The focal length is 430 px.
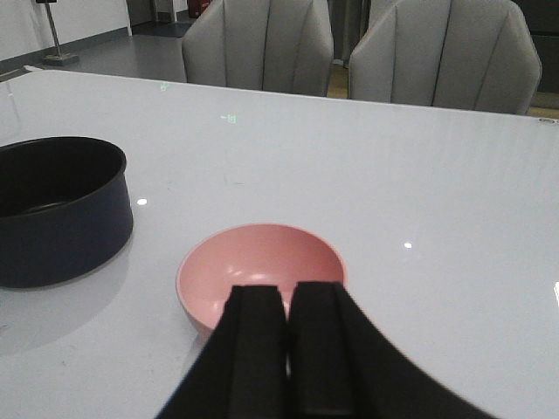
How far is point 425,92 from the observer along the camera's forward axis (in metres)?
1.166

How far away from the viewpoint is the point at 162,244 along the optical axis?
0.471 m

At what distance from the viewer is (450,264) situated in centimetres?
44.0

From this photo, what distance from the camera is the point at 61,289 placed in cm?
41.2

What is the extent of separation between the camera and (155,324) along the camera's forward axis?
375mm

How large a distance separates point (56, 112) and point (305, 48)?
2.183 feet

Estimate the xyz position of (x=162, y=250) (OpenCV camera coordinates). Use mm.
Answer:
(-130, 55, 462)

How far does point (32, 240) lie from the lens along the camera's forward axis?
1.241 ft

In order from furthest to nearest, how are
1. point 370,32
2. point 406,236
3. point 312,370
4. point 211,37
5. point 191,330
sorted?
1. point 211,37
2. point 370,32
3. point 406,236
4. point 191,330
5. point 312,370

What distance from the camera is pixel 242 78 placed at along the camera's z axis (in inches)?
51.24

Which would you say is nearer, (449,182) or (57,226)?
(57,226)

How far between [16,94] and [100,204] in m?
0.693

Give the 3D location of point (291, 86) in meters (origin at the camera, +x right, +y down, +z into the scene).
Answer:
(0.024, -0.334, 1.258)

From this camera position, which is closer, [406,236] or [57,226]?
[57,226]

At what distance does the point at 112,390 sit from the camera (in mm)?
321

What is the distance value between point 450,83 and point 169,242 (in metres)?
0.939

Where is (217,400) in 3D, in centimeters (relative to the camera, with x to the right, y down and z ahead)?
(-1.1, 3.3, 7.2)

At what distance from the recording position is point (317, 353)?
0.288 feet

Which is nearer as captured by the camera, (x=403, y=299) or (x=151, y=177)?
(x=403, y=299)

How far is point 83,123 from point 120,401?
1.972 ft

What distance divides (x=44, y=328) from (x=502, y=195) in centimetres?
53.5

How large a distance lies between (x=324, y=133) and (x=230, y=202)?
10.14 inches

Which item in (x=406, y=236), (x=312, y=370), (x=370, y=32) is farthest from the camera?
(x=370, y=32)
